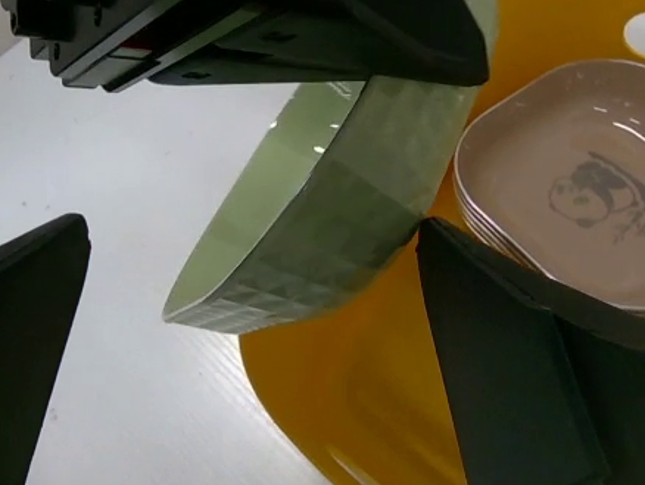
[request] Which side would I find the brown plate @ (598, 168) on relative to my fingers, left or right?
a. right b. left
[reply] a. right
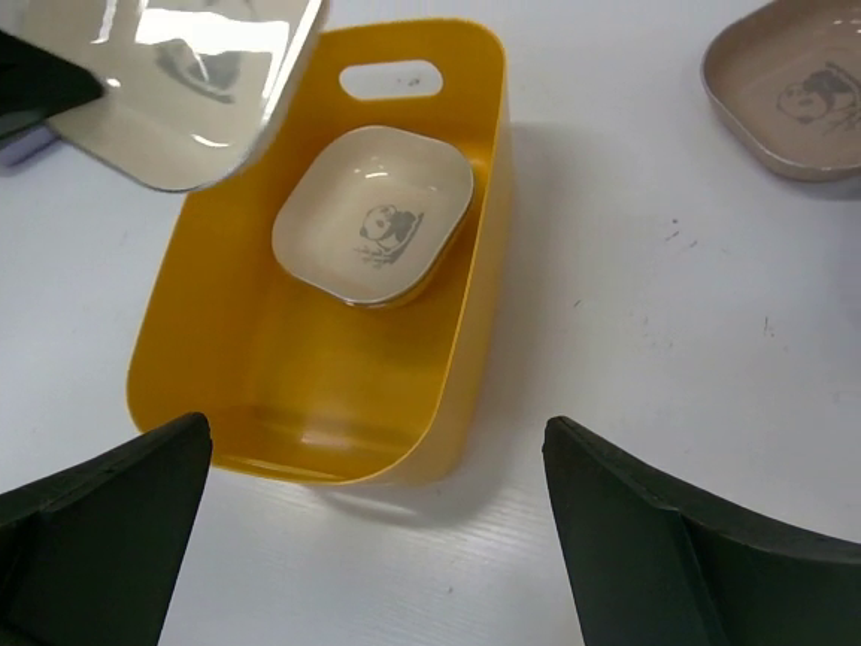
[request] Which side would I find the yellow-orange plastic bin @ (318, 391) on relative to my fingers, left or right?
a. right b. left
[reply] b. left
